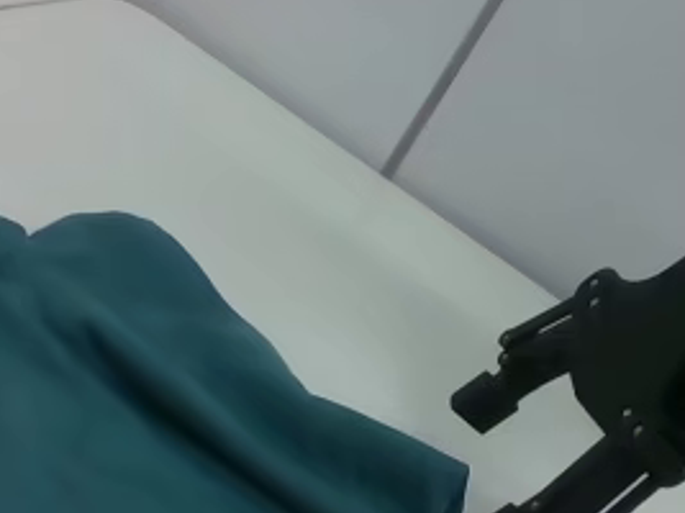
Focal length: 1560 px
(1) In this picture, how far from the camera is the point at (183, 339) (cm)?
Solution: ~53.4 cm
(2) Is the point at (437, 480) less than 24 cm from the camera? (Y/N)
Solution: N
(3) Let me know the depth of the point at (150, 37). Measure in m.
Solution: ~0.818 m
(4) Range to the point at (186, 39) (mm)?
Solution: ~843 mm
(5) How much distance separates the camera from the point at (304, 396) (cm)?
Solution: ~53.0 cm
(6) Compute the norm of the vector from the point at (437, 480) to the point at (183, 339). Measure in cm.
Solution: ~9.9 cm
